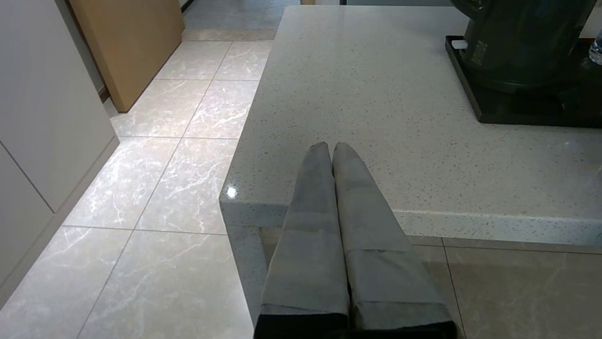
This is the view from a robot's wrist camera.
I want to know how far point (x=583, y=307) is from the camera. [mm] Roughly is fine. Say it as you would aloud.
One thousand fifty-five millimetres
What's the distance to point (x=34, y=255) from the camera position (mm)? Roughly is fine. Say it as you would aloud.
One thousand one hundred fifty-four millimetres
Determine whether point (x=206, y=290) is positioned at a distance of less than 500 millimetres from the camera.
No
